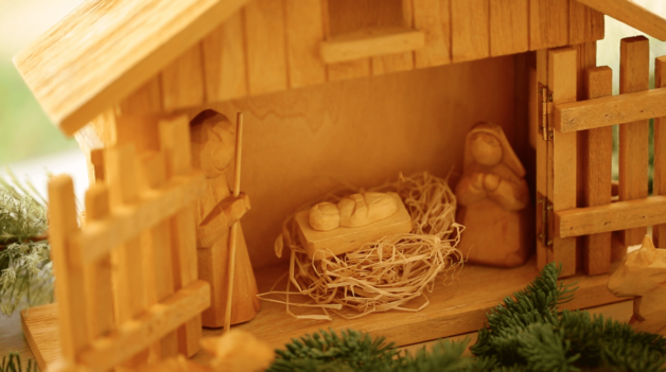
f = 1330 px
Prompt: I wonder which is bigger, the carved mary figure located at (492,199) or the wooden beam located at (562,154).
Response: wooden beam

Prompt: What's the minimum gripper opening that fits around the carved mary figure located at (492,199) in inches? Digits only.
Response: 1.7

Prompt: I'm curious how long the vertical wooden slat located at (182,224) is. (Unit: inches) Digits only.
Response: 4.8

